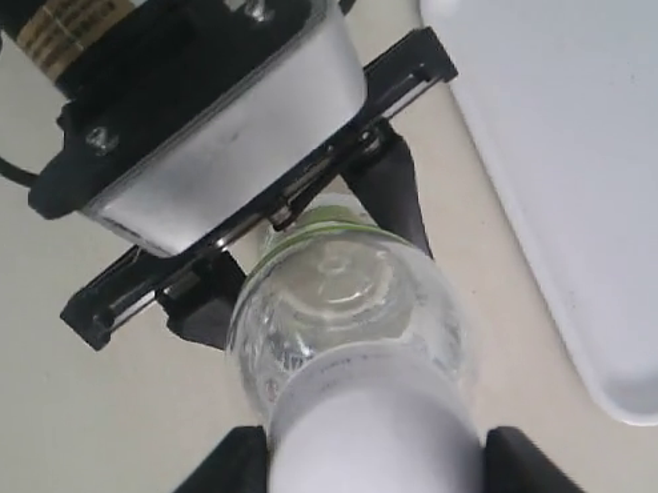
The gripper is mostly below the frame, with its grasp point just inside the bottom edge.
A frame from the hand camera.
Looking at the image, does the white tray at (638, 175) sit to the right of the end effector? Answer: Yes.
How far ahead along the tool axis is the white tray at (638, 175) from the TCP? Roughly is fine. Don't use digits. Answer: Twenty-four centimetres.
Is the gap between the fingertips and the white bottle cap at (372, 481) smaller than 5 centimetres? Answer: Yes.
